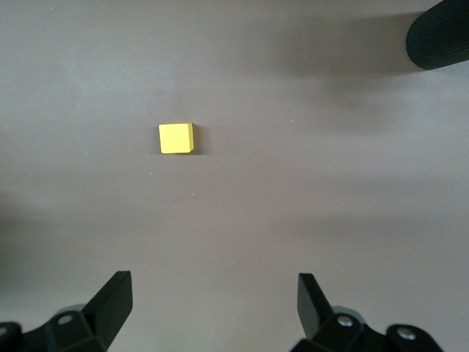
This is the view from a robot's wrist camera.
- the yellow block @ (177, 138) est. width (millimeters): 58
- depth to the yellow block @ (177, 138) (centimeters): 47.8
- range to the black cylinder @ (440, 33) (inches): 15.0
